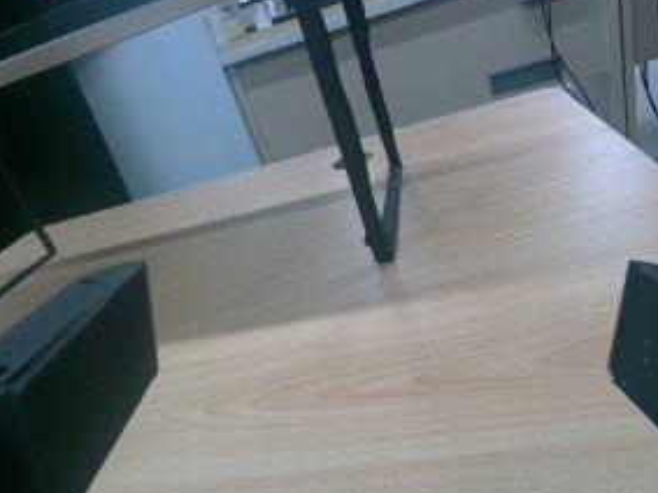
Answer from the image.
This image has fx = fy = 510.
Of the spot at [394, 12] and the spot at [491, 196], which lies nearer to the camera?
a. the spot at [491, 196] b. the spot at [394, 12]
a.
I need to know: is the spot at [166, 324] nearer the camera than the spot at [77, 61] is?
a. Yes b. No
a.
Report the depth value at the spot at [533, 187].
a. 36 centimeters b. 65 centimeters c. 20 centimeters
a.
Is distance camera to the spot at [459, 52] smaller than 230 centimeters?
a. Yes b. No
a.
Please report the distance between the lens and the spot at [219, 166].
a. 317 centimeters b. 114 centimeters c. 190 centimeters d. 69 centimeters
c.
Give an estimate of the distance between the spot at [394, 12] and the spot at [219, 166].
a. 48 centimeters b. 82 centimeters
b.
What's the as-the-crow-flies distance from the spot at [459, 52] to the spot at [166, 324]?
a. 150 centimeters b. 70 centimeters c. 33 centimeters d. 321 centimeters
a.
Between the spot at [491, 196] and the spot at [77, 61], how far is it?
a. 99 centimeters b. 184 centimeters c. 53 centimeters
b.
